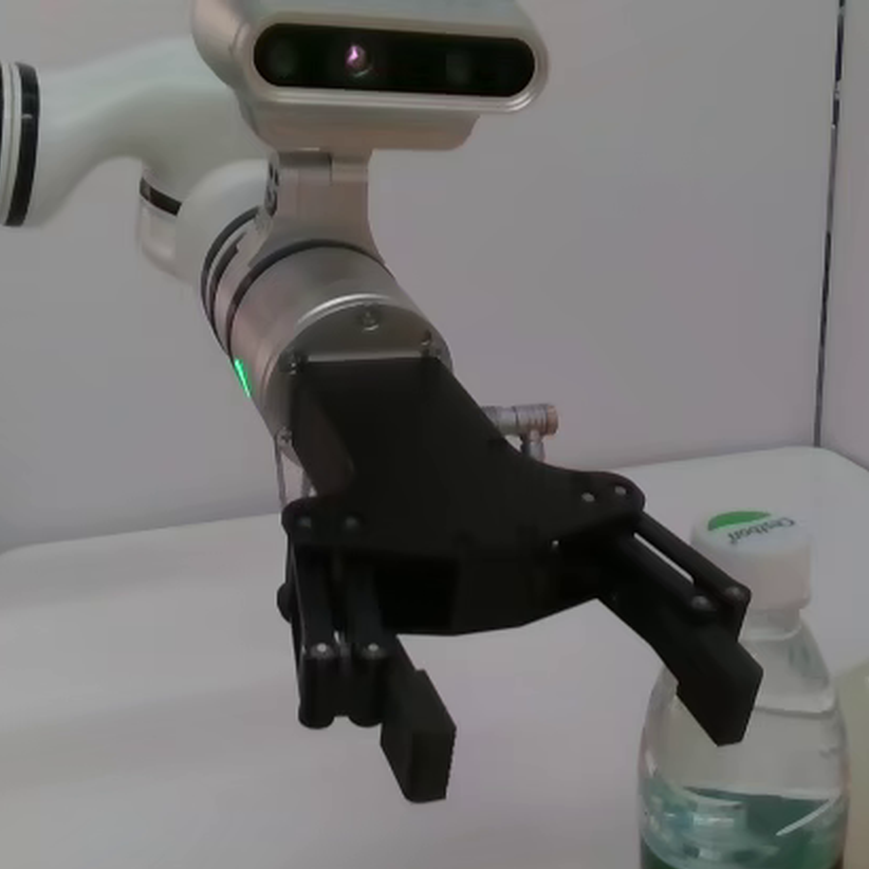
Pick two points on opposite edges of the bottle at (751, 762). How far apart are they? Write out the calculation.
Real size ≈ 5.7 cm
Edge pixels: (639, 762), (844, 762)
Apparent size = 844 - 639 = 205 px
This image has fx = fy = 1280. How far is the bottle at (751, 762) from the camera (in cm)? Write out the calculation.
Distance = focal length · real size / apparent size = 1280 · 5.7 / 205 = 35.6 cm
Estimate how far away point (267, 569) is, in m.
0.789
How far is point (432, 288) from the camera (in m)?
0.862
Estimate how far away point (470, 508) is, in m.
0.294
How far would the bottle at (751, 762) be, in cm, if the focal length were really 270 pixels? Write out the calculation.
Distance = focal length · real size / apparent size = 270 · 5.7 / 205 = 7.5 cm
